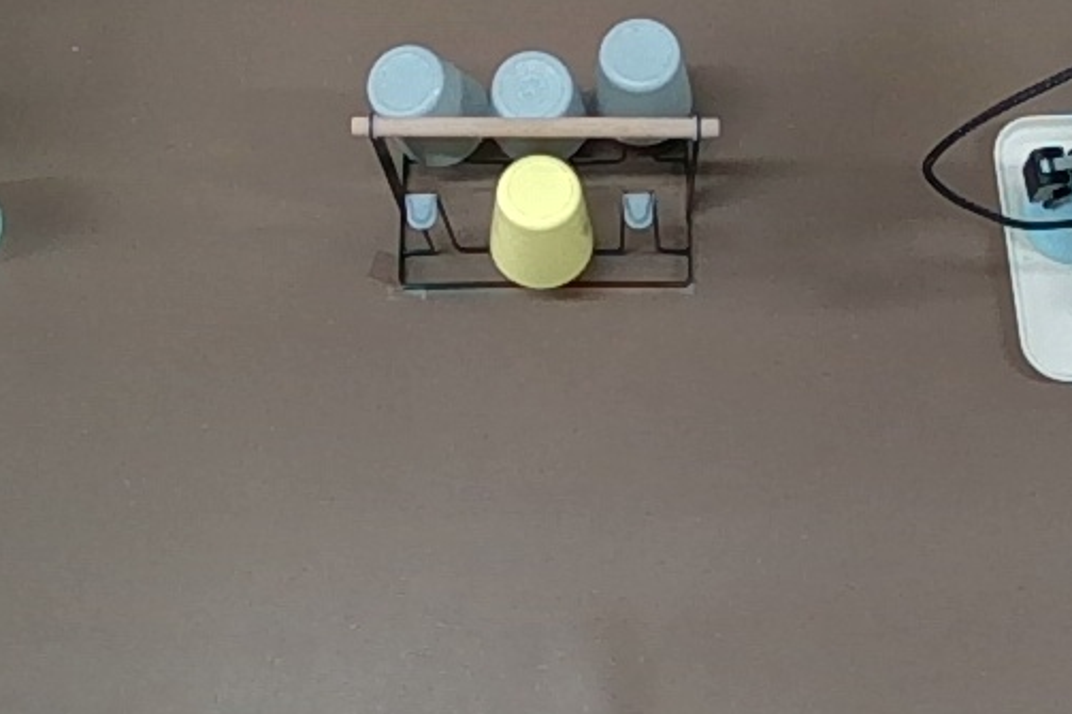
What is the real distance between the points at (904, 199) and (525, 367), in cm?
33.7
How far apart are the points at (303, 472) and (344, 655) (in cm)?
13.9
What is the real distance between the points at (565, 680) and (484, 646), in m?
0.064
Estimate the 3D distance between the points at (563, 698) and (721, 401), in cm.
24.9
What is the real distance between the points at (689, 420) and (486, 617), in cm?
21.1
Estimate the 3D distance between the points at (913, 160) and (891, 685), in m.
0.415
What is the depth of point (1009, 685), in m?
1.006
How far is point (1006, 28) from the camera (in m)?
1.183
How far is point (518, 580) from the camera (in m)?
1.034
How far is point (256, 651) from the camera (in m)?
1.015
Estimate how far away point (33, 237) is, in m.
1.120
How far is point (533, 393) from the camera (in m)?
1.080
